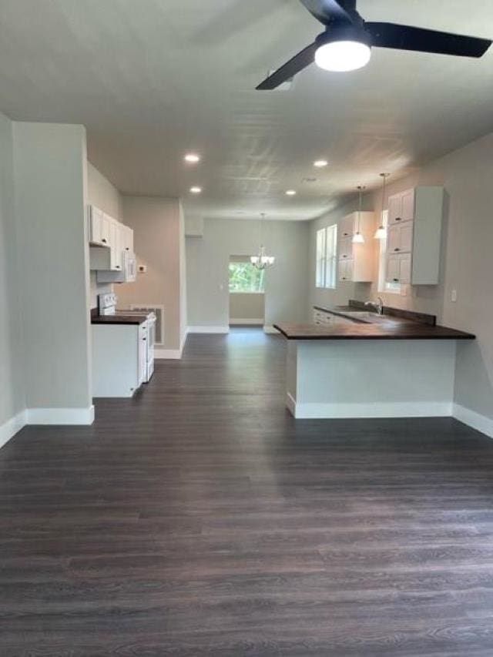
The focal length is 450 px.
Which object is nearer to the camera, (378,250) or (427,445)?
(427,445)

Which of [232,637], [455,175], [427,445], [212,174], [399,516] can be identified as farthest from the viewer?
[212,174]

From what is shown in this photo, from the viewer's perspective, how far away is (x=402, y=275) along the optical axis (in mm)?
5117

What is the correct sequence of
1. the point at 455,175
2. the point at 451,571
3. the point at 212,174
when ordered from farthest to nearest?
the point at 212,174 > the point at 455,175 > the point at 451,571

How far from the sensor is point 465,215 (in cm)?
444

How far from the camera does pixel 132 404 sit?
4984 millimetres

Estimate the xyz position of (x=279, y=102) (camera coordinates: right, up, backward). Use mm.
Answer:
(242, 1670, -3307)

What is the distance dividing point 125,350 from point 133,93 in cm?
285

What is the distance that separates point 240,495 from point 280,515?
0.35 meters

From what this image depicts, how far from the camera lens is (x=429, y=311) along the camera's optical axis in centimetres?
514

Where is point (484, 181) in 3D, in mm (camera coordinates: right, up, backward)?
(2209, 1367, -4152)

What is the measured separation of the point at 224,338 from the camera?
10.2m

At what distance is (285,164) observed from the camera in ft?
16.9

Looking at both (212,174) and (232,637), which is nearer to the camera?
(232,637)

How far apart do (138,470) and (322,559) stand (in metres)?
1.56

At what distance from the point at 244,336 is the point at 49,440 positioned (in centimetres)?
684

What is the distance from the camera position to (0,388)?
369cm

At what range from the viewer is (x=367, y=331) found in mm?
4473

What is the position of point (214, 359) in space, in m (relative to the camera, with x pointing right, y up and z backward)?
(-0.55, -0.53, -7.70)

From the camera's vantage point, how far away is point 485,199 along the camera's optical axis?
414 cm

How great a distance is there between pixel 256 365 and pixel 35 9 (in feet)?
18.4

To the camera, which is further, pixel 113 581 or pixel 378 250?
pixel 378 250

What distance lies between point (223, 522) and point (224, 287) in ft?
28.7
